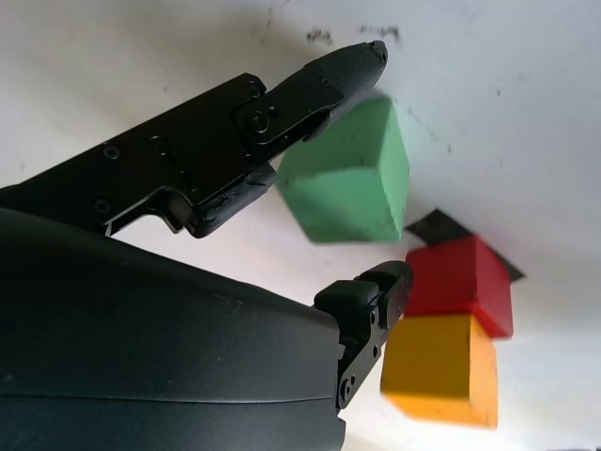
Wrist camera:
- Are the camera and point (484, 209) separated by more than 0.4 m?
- no
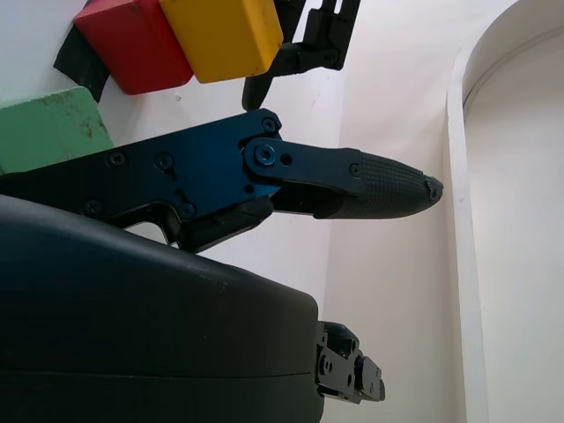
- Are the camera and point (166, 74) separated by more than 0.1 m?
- yes
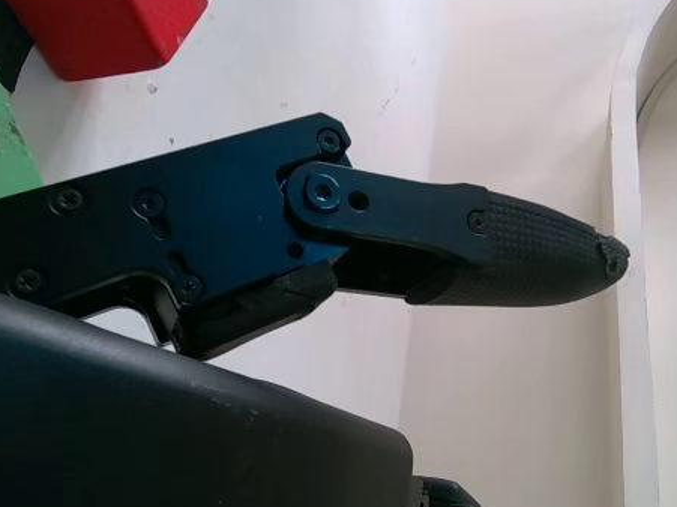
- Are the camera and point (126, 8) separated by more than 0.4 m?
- no
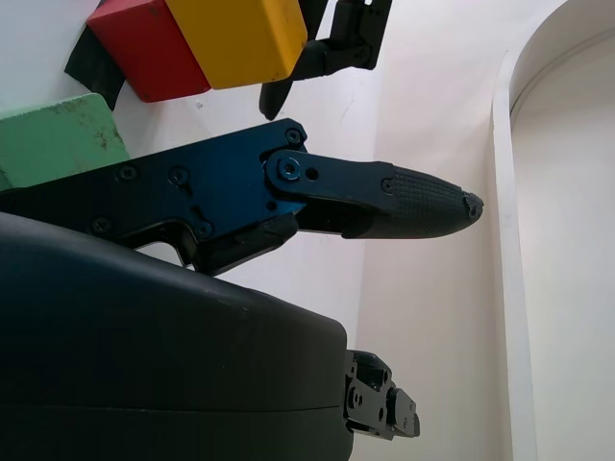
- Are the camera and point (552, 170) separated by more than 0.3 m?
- yes
